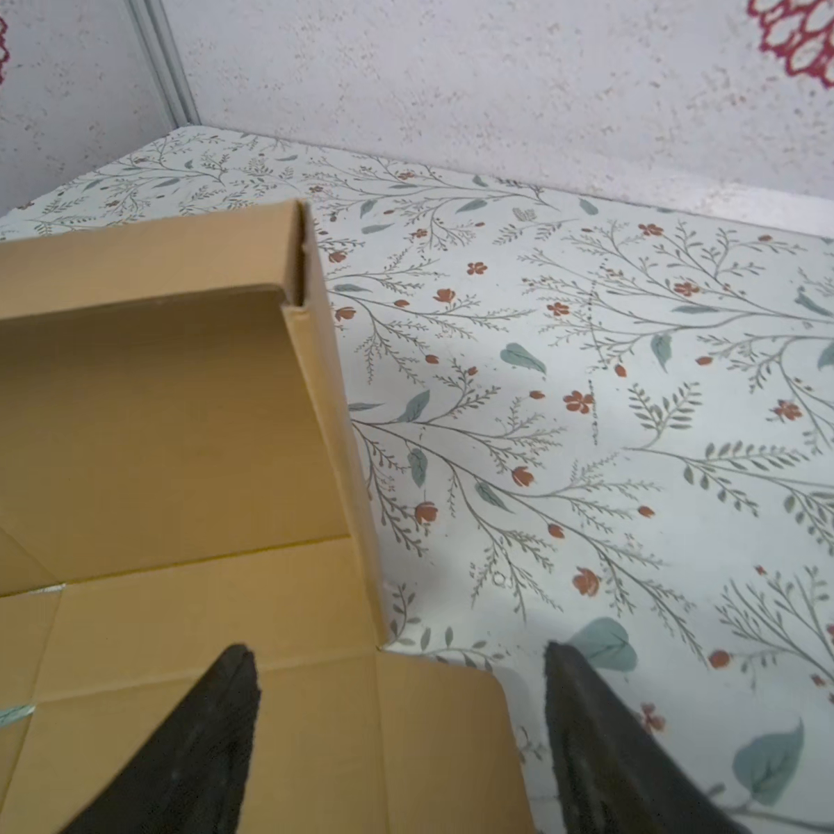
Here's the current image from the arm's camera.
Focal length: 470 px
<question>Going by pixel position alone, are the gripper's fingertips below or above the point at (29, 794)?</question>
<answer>above</answer>
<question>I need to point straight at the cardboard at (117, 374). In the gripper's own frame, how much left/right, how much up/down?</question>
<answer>left 9.0cm / up 3.1cm</answer>
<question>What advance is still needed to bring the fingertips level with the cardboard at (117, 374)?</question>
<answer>7.2cm</answer>
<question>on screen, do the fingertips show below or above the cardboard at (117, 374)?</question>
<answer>below</answer>
